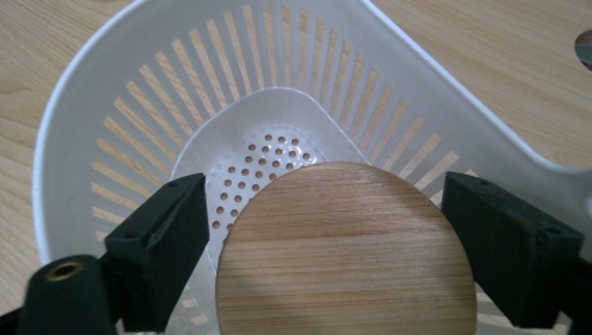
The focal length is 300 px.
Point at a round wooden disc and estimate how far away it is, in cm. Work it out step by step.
Pixel: (344, 263)
Edge pixels: (224, 248), (463, 249)
Apparent size = √((463 − 224)² + (249 − 248)²) = 239 px
Physical size ≈ 6.2 cm
Depth = focal length × physical size ÷ apparent size = 300 × 6.2 ÷ 239 = 7.8 cm
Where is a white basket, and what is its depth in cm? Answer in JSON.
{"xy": [204, 81], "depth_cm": 14.3}
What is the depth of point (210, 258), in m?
0.163
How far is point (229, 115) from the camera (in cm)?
17.0
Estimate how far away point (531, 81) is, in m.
0.208
